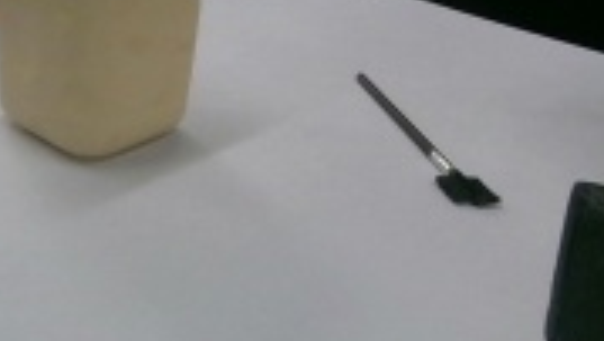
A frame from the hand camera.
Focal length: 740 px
Work out how far the spot at (113, 325) is from the spot at (507, 32).
[A] 51.3 centimetres
[B] 125.0 centimetres
[C] 32.8 centimetres
[D] 80.0 centimetres
Answer: A
Is the separation between the spot at (28, 8) and the camera under 40 centimetres?
[A] Yes
[B] No
Answer: A
The spot at (190, 48) or the spot at (325, 65): which one is farther away from the camera?
[A] the spot at (190, 48)
[B] the spot at (325, 65)
Answer: B
depth check: the spot at (322, 86) beyond the spot at (113, 325)?
[A] Yes
[B] No
Answer: A
distance from camera to the spot at (376, 25)?
[A] 64.1 centimetres
[B] 20.9 centimetres
[C] 36.6 centimetres
Answer: A
How far off is the spot at (507, 32) from whoever took this picture?
[A] 67.6 centimetres
[B] 33.3 centimetres
Answer: A
